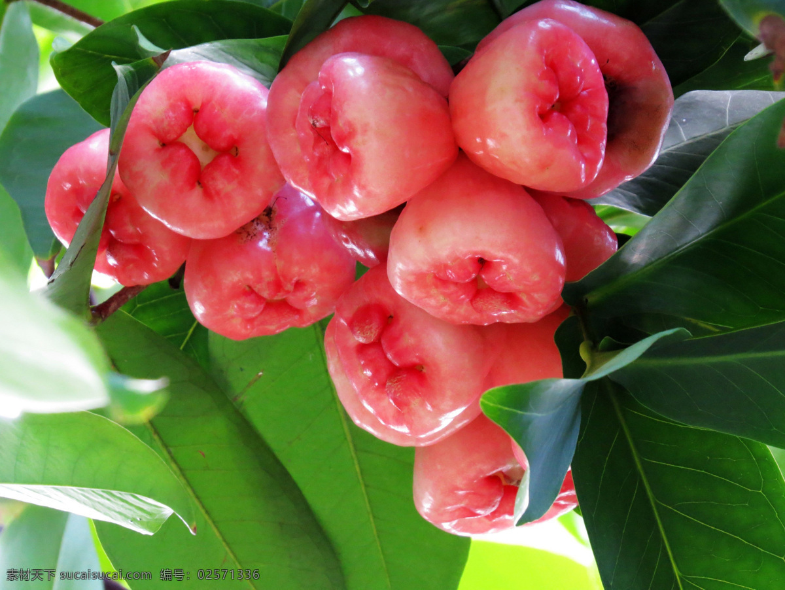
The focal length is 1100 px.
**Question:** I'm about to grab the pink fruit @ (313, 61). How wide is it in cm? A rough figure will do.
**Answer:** Best guess: 5 centimeters.

